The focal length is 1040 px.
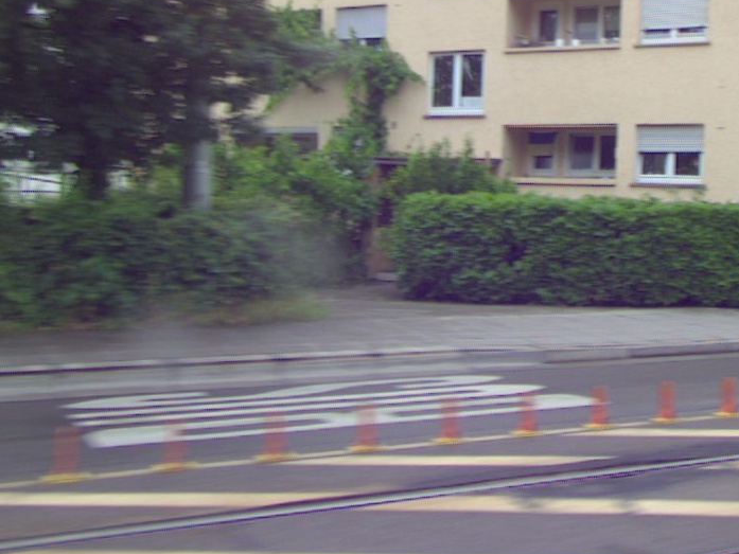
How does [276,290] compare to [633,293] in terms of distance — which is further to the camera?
[633,293]

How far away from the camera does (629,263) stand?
51.3 feet

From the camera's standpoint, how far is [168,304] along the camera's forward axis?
12.3 meters

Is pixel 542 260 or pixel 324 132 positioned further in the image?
pixel 324 132

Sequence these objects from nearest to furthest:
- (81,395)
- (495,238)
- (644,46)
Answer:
(81,395) → (495,238) → (644,46)

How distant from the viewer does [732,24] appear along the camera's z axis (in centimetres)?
1979

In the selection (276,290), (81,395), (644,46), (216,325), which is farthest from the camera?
(644,46)

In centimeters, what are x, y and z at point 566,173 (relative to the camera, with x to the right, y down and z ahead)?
(421, -211, 2184)

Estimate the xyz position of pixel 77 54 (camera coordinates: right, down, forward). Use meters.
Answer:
(-3.05, -2.27, 11.24)

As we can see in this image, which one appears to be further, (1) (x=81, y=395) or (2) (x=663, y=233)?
(2) (x=663, y=233)

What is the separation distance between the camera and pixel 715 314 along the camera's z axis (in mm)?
13827

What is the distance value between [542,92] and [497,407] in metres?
8.04

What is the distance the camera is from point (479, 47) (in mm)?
22878

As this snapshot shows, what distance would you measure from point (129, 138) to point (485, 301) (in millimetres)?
5705

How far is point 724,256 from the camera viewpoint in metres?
15.4

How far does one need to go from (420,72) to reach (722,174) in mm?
7309

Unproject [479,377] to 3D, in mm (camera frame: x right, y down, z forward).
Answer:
(1013, 869, 9427)

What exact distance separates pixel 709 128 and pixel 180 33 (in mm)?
12542

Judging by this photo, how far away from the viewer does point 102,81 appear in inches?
496

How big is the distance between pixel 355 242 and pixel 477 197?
6812 mm

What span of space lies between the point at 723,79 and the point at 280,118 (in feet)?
35.7

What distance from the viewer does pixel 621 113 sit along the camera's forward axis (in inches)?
831

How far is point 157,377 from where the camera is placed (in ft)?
31.8
